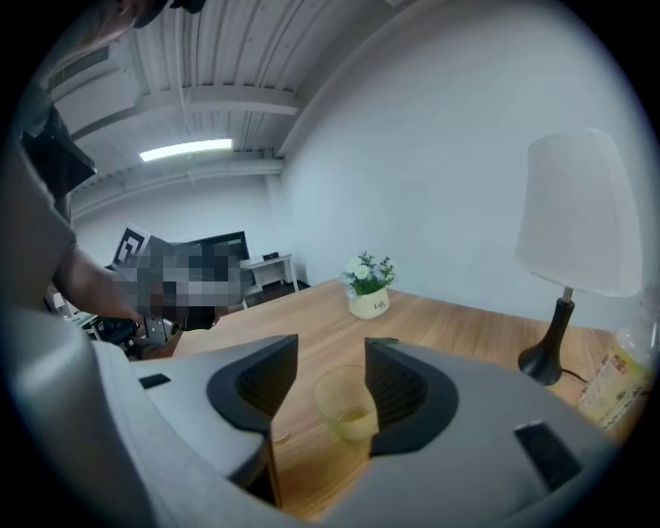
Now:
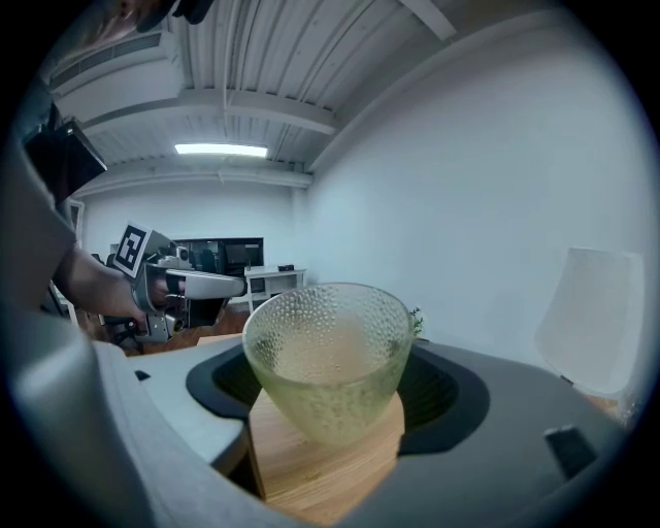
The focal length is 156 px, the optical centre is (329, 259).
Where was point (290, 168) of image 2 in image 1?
[259, 156]
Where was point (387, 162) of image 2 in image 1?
[352, 132]
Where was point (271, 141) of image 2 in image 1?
[236, 132]
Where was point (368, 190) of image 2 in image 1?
[338, 163]
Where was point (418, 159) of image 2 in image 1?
[381, 124]
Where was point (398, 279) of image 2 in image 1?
[379, 246]
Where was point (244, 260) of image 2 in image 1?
[228, 254]
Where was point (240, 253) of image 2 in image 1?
[225, 250]
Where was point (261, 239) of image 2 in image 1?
[242, 233]
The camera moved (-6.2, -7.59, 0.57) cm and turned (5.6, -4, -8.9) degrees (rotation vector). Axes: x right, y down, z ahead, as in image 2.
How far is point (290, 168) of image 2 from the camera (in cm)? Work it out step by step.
Match in image 1: (259, 156)
Lens distortion: too large to triangulate
Depth ≈ 279.6 cm
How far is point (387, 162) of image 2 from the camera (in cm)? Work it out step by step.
Match in image 1: (352, 132)
Lens distortion: too large to triangulate
Depth ≈ 112.0 cm
